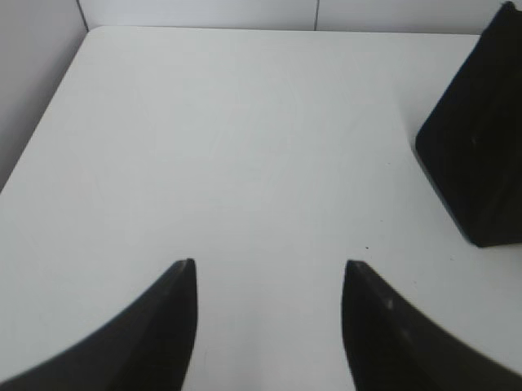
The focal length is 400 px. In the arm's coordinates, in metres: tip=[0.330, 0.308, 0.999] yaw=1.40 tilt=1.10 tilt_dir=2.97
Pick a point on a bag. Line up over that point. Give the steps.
Bag: pixel (481, 155)
Where the gripper would land: below the picture
Gap right in the picture ~ 0.203 m
Gap up in the picture ~ 0.221 m
Picture right, in the arm's axes = (cos(yaw), sin(yaw)) = (cos(1.40), sin(1.40)) = (0.170, 0.985)
Picture up, in the arm's axes = (-sin(yaw), cos(yaw)) = (-0.985, 0.170)
Move = gap right * picture right + gap up * picture up = 0.203 * (0.170, 0.985) + 0.221 * (-0.985, 0.170) = (-0.183, 0.238) m
Goal = tip + move = (0.330, 0.308) + (-0.183, 0.238) = (0.147, 0.546) m
Distance to move = sqrt((-0.183)**2 + 0.238**2) = 0.300 m
Lined up before moving (within 0.02 m)? 0.300 >= 0.02, so no
